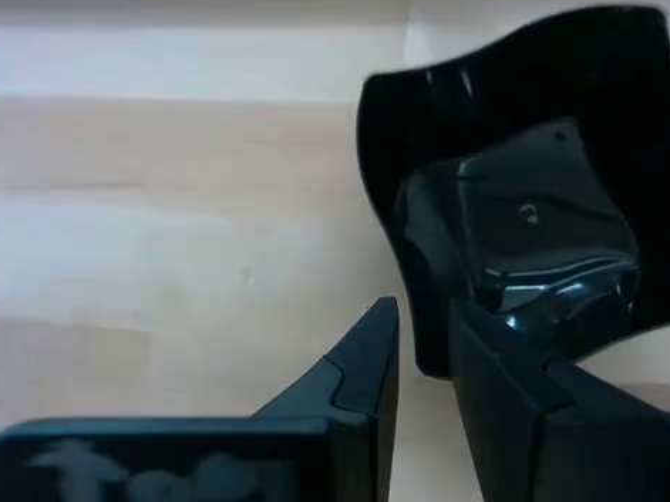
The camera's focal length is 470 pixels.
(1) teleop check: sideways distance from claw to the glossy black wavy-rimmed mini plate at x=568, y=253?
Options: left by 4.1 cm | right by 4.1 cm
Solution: right by 4.1 cm
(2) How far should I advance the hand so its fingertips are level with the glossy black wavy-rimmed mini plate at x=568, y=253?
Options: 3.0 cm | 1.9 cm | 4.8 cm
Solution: 3.0 cm
